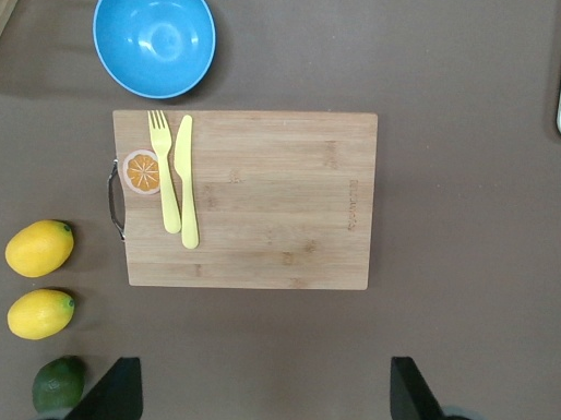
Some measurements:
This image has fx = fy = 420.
Prompt: width of the orange at (141, 168)? In centimetres, please. Round it.
Response: Roughly 5 centimetres

